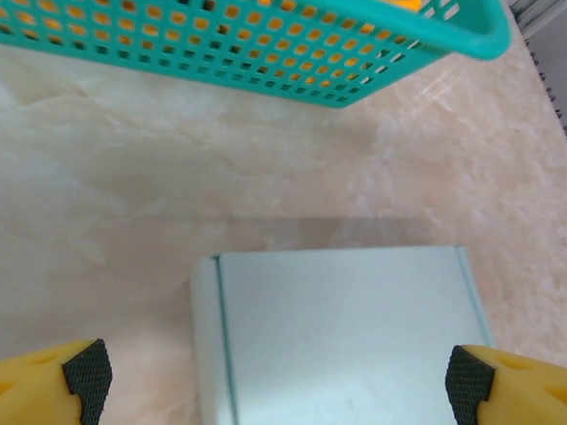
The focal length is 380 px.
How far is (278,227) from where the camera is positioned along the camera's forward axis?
0.739 feet

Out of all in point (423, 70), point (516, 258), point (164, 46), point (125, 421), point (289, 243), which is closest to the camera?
point (125, 421)

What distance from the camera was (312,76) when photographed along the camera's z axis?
229mm

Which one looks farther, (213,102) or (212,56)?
(213,102)

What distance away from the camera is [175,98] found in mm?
228

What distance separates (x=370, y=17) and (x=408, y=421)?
6.93 inches

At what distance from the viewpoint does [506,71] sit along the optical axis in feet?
1.366

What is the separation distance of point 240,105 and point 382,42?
3.73 inches

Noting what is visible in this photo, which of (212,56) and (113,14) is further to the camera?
(212,56)

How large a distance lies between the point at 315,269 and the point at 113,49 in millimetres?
153

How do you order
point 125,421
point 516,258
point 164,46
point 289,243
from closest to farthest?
point 125,421 → point 164,46 → point 289,243 → point 516,258

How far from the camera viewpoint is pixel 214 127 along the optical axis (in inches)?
9.14

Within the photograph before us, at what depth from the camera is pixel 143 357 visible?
170mm

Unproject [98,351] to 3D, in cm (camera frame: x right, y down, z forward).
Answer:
(-4.4, 3.3, 8.7)

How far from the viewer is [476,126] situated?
0.354 m

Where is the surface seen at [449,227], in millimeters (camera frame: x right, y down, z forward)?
(125, 11, 288)

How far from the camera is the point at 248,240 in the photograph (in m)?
0.214

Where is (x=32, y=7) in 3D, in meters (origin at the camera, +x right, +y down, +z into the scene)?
(-0.109, -0.089, 0.164)

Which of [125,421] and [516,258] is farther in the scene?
[516,258]

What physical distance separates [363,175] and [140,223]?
154mm

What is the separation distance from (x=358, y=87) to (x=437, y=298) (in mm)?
137

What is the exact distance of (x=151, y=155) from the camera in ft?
0.683

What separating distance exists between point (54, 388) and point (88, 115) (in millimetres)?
167
